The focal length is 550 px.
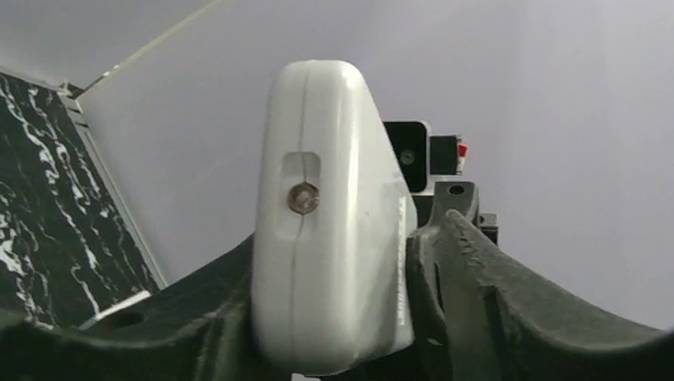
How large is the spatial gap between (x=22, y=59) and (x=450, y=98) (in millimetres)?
626

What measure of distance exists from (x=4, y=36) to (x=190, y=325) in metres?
0.838

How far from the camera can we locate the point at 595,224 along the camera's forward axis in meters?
0.736

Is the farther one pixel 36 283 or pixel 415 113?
pixel 415 113

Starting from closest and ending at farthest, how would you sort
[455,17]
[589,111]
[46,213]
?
1. [46,213]
2. [589,111]
3. [455,17]

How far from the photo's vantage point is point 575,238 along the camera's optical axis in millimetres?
742

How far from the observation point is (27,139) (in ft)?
2.458

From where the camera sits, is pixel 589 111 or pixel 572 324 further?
pixel 589 111

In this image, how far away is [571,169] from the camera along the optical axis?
2.445 feet

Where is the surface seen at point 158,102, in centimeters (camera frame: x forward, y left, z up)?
(93.4, 29.6, 14.9)

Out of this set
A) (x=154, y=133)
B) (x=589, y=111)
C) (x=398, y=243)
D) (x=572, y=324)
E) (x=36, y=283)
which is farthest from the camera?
(x=154, y=133)

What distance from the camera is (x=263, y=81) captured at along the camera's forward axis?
34.95 inches

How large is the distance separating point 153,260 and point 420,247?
2.466ft

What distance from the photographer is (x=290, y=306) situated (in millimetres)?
94

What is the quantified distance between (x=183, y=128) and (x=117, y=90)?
0.145 metres

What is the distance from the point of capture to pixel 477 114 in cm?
78.6

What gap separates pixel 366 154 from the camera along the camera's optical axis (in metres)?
0.109

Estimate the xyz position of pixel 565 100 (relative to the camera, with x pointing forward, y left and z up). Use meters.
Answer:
(0.751, -0.325, 0.127)

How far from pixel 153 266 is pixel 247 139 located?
0.236 meters

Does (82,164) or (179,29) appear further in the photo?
(179,29)

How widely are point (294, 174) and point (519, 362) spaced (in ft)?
0.162

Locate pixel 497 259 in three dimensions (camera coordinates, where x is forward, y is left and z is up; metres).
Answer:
(0.106, -0.032, -0.013)

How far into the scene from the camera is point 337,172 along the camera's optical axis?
0.322 feet
